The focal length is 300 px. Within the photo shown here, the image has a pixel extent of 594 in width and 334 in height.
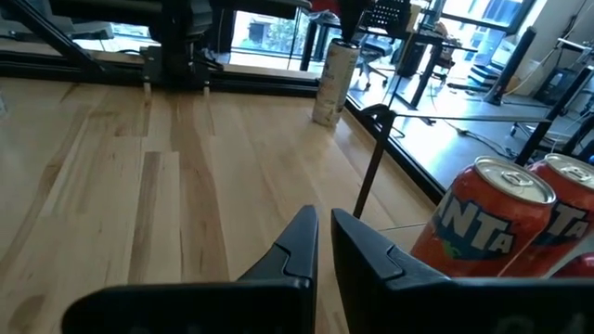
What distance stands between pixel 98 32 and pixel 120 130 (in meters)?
1.63

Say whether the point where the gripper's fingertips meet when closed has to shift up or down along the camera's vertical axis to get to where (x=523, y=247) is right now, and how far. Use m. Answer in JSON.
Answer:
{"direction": "down", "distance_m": 0.037}

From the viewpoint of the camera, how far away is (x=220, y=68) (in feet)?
2.18

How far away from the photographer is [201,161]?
42.9 cm

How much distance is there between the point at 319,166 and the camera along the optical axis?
0.48m

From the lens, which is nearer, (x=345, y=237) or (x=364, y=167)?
(x=345, y=237)

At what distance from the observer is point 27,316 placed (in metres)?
0.23

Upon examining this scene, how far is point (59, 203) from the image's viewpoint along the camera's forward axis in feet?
1.05

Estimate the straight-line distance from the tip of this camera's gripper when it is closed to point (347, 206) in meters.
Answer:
0.32

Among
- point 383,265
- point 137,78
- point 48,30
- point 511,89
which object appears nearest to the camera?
point 383,265

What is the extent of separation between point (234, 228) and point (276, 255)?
0.952 ft

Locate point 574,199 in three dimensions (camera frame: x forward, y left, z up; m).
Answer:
(0.233, -0.212, -0.024)

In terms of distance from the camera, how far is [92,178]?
1.172 ft

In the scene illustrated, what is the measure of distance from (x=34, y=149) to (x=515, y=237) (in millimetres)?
516

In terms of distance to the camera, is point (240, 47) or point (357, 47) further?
point (240, 47)

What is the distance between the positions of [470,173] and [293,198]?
23.4 cm

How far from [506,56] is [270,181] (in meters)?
5.59

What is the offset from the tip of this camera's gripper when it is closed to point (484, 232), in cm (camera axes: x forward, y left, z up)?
(9.9, -11.6, -2.6)

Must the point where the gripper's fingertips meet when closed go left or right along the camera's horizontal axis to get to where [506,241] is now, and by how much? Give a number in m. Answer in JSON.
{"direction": "right", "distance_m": 0.129}

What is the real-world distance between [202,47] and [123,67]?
0.524 ft

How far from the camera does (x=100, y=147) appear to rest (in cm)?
40.5

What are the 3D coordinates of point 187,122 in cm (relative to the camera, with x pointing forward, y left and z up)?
(50.7, 19.4, 7.6)

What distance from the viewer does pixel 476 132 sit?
328.7 centimetres

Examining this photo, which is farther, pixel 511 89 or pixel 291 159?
pixel 511 89

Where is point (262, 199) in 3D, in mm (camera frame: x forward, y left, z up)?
(393, 53, -42)

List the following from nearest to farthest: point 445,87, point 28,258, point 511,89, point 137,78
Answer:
point 28,258 → point 137,78 → point 445,87 → point 511,89

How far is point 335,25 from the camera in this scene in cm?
233.8
